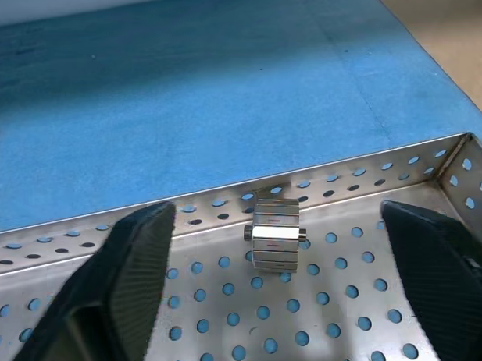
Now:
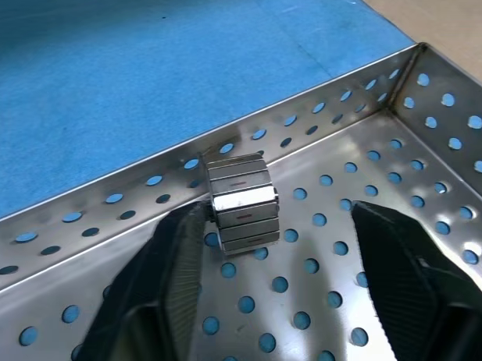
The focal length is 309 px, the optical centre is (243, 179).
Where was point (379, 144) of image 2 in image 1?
hidden
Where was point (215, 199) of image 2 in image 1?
[254, 227]
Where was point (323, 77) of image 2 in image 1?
[381, 141]
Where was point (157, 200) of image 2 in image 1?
[218, 216]
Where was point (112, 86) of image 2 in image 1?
[209, 120]
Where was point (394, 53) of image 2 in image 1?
[441, 137]
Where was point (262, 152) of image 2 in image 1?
[305, 198]
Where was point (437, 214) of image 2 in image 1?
hidden
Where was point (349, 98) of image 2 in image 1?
[391, 168]
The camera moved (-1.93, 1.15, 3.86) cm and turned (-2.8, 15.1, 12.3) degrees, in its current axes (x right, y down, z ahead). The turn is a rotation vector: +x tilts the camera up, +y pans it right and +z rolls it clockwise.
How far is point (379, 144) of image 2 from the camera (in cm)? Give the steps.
Same point in image 1: hidden, so can't triangulate
Depth by eye: about 16.3 cm
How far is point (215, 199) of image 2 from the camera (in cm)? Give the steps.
Same point in image 1: (254, 227)
Lens distortion: small
With the camera's turn undone = (254, 227) rotated by (2.8, -15.1, -12.3) degrees = (181, 218)
Parallax in x = 181 - 215 = -34 px
Pixels from centre = 181 - 243 = -62 px
Depth = (focal length * move right - pixels from centre * move ahead) / parallax = (309 * (-1.93) - (-62) * 3.86) / (-34) = (-596.37 - (-239.32)) / (-34) = -357.05 / (-34) = 10.5 cm
